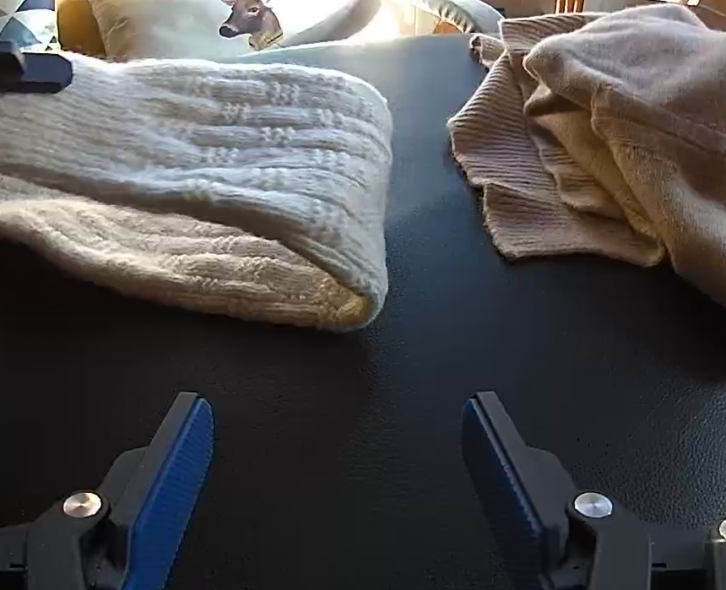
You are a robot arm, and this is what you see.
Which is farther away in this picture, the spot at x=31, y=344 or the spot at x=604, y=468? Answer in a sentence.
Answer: Comparing the spot at x=604, y=468 and the spot at x=31, y=344, the more distant object is the spot at x=31, y=344.
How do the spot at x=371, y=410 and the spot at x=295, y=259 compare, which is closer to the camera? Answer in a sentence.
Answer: Looking at the spot at x=371, y=410 and the spot at x=295, y=259, the camera sits closer to the spot at x=371, y=410.
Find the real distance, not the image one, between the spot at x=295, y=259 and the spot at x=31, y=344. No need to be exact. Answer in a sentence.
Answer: As the crow flies, the spot at x=295, y=259 to the spot at x=31, y=344 is 12 cm.
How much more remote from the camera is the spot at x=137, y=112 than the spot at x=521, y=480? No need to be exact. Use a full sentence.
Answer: The depth of the spot at x=137, y=112 minus the depth of the spot at x=521, y=480 comes out to 9 cm.
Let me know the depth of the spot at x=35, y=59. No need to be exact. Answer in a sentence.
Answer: The distance between the lens and the spot at x=35, y=59 is 15 cm.
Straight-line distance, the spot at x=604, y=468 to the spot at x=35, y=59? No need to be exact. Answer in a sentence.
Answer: The direct distance between the spot at x=604, y=468 and the spot at x=35, y=59 works out to 25 cm.
